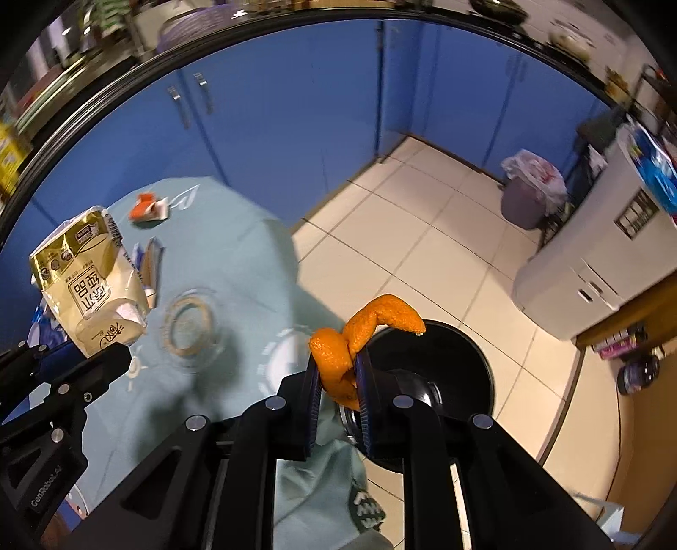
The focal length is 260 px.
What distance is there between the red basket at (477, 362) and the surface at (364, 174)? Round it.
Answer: I can't see the red basket here.
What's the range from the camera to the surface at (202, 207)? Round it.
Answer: The surface at (202, 207) sits about 29cm away.
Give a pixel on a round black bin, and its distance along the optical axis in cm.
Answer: (444, 376), 48cm
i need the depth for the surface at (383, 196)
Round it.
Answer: 109cm from the camera.
